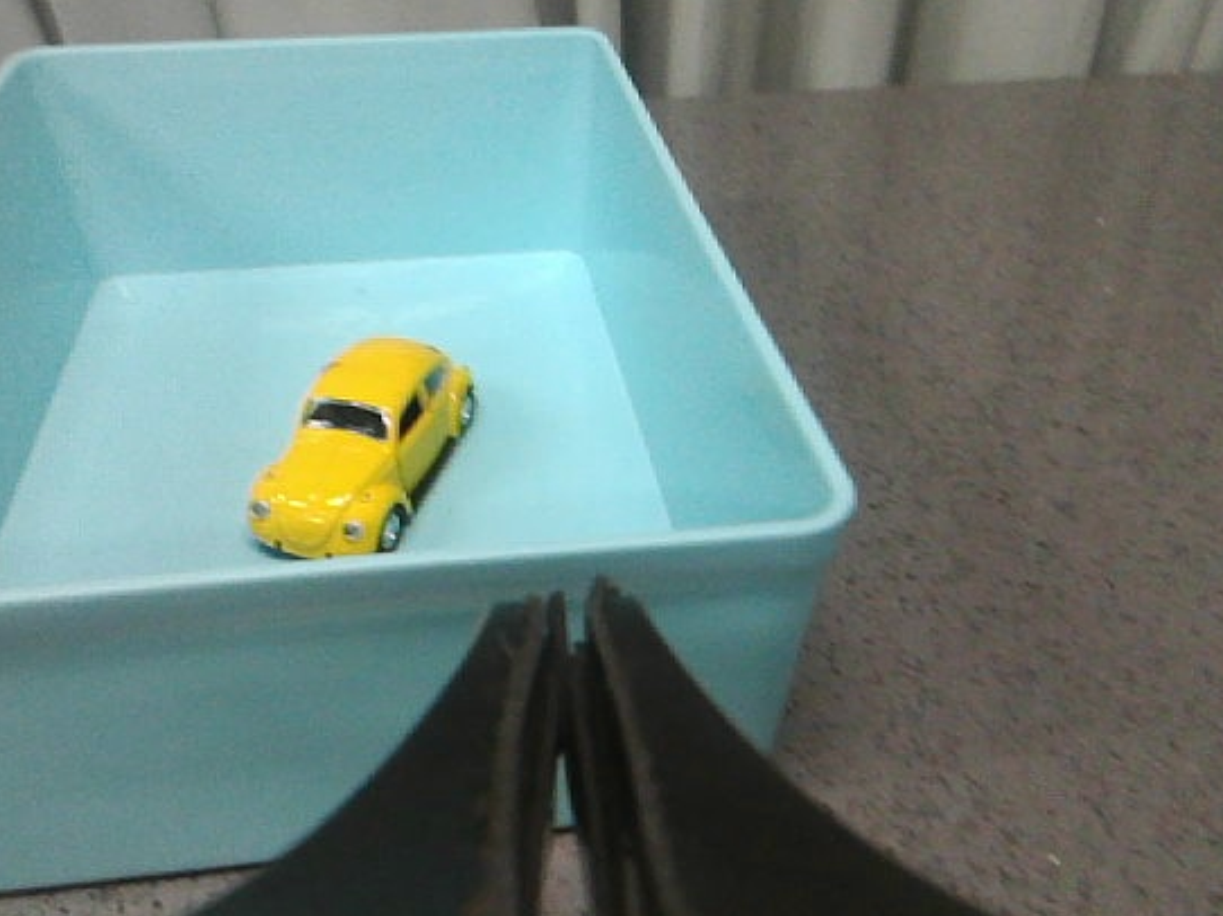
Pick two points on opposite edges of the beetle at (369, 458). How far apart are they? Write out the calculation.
True span ≈ 4.6 cm
Edge pixels: (301, 417), (420, 490)
Apparent span = √((420 - 301)² + (490 - 417)²) = 140 px
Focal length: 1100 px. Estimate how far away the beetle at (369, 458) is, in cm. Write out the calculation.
Distance from the camera = focal length × true span / apparent span = 1100 × 4.6 / 140 = 36.1 cm
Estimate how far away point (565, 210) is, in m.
0.51
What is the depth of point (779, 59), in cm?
73.5
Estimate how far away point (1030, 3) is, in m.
0.69
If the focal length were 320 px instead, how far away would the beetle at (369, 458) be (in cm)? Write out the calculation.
Distance from the camera = focal length × true span / apparent span = 320 × 4.6 / 140 = 10.5 cm
